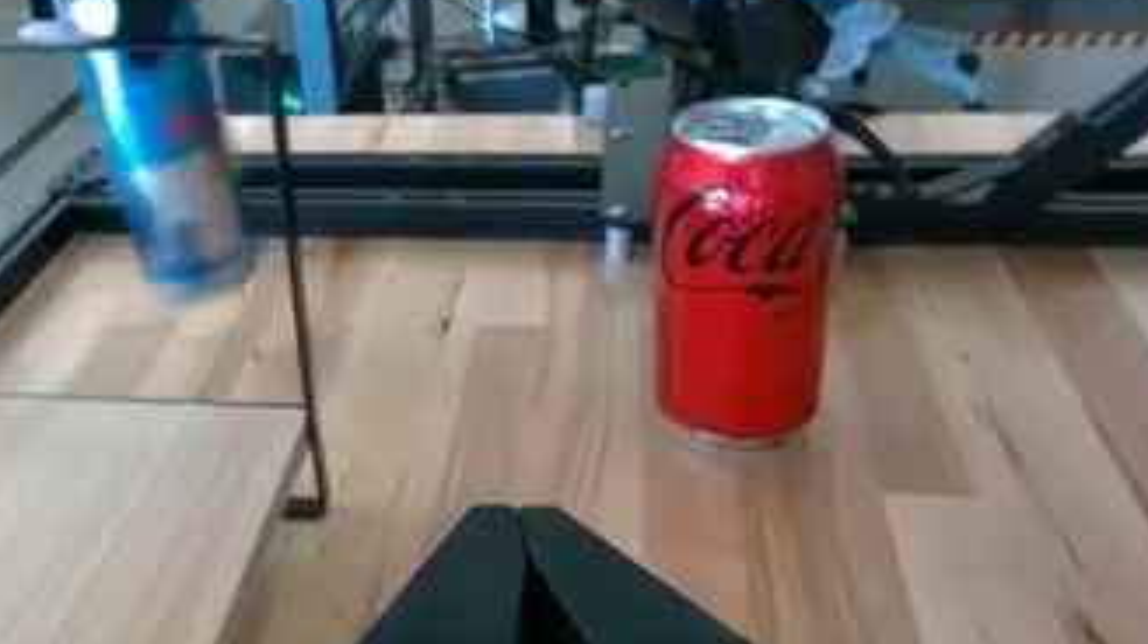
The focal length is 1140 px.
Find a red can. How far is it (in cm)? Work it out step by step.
Position in the image: (747, 208)
Edge pixels: (749, 99), (749, 442)
Size in the image = 442 - 99 = 343 px
Physical size ≈ 12.8 cm
Distance = focal length × physical size / size in the image = 1140 × 12.8 / 343 = 42.5 cm
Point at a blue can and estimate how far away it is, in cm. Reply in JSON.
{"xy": [148, 89], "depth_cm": 44.8}
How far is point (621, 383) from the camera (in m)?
0.491
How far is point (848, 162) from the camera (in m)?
0.605
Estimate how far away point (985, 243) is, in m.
0.574
